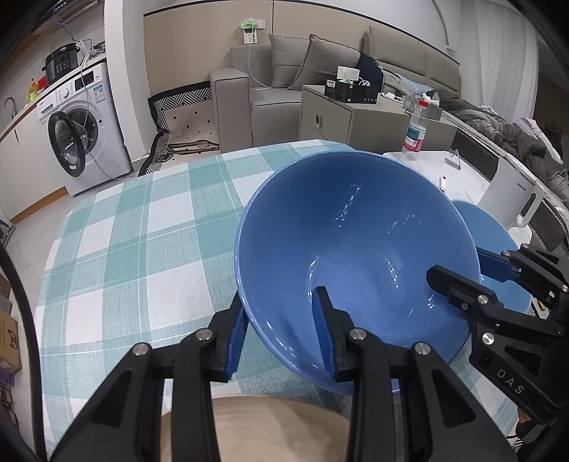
* **depth at the large blue bowl located at column 356, row 246:** 19.2 centimetres
* **depth at pixel column 117, row 145:** 102.8 centimetres
* **depth at the checked worktop located at column 135, row 226:** 28.3 centimetres
* **depth at pixel column 283, row 54:** 116.3 centimetres
* **depth at pixel column 116, row 240:** 26.4 centimetres
* **depth at pixel column 264, row 241:** 14.1 centimetres
* **distant one of pixel column 251, row 73, pixel column 341, row 355:** pixel column 251, row 73
* **distance from camera to pixel column 461, row 228:** 12.7 centimetres
